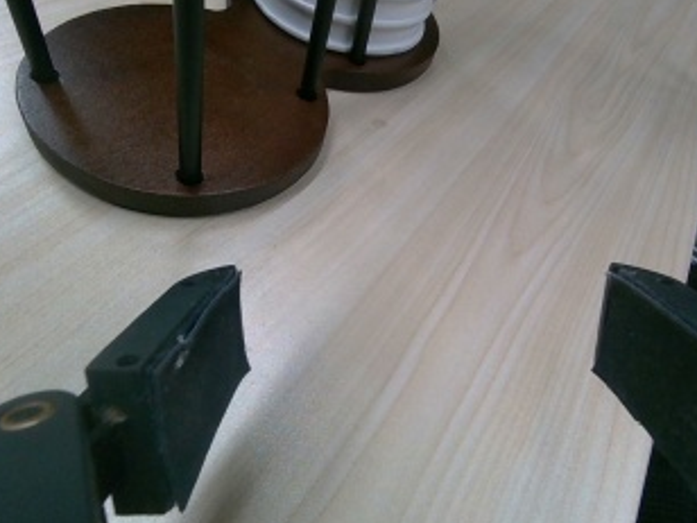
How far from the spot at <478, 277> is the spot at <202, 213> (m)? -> Just about 0.102 m.
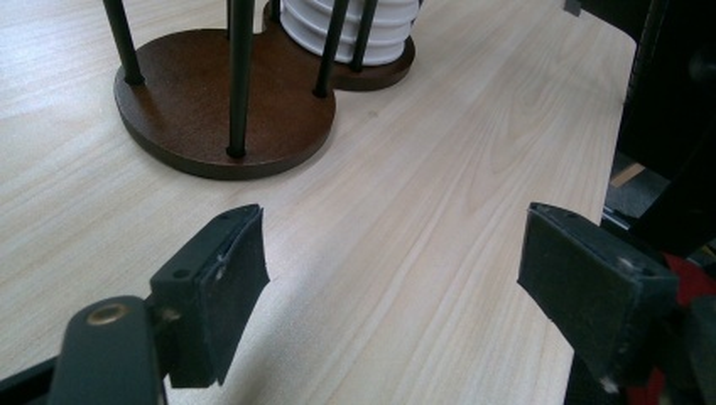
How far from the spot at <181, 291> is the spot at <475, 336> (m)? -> Just about 0.133 m.
